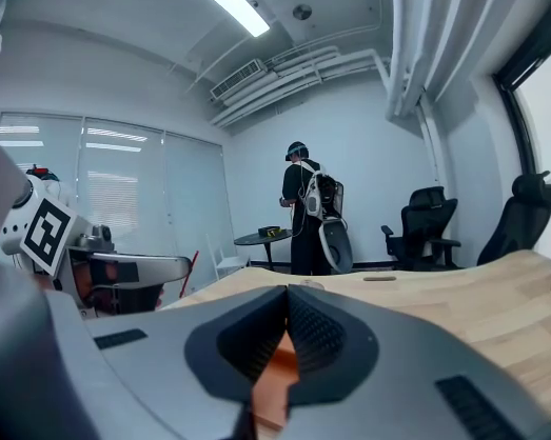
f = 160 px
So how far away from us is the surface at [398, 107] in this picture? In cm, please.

128.5 centimeters

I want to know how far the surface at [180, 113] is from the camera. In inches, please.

76.7 inches

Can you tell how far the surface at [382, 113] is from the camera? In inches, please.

60.2 inches

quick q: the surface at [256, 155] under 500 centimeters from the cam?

Yes

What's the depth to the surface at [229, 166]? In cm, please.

271.3 centimeters

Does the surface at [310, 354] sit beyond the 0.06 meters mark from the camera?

Yes

